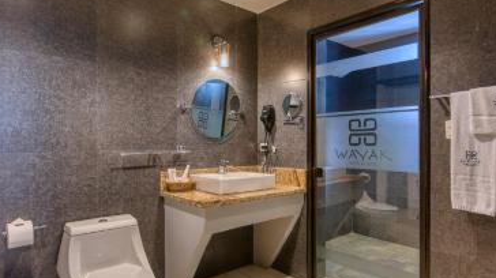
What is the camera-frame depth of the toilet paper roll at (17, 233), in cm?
179.7
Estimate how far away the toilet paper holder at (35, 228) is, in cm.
199.4
